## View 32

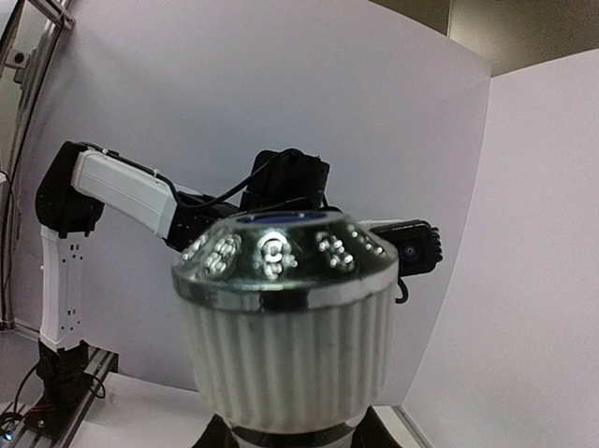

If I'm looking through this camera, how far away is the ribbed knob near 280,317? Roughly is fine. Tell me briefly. About 0.05 meters.
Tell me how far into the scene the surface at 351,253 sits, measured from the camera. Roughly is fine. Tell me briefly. Looks like 0.05 meters.
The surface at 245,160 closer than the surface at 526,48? Yes
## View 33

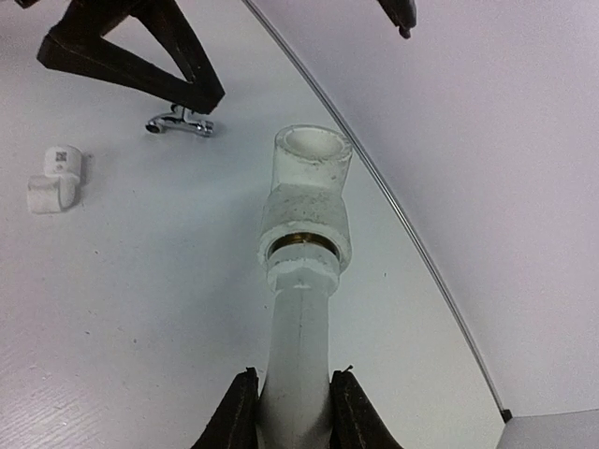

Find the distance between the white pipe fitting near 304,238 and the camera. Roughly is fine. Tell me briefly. Its depth is about 0.12 meters.
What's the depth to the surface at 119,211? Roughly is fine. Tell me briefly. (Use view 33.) It's roughly 0.28 meters from the lens.
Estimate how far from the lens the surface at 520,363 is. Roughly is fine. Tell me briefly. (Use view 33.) It's about 0.48 meters away.
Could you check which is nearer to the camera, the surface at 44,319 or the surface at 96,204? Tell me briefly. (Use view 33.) It looks like the surface at 44,319 is nearer.
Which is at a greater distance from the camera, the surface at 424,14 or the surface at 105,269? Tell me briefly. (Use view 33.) That would be the surface at 424,14.
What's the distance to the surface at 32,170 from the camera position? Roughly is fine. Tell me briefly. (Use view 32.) It's roughly 0.54 meters from the lens.
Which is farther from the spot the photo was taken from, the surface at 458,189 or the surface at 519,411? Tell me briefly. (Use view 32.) It would be the surface at 458,189.
